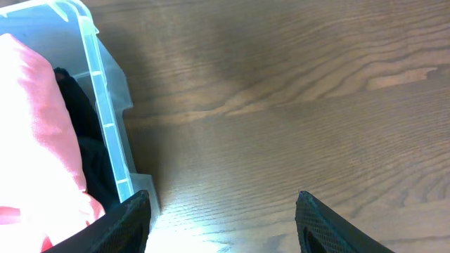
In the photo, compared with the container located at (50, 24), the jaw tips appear lower.
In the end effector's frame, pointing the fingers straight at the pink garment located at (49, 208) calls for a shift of 13.5 cm left and 6.1 cm down.
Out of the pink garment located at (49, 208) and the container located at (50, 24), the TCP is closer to the pink garment.
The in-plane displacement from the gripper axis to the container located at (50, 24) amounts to 18.3 cm left and 7.0 cm up.
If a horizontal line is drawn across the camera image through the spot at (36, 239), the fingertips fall above it.
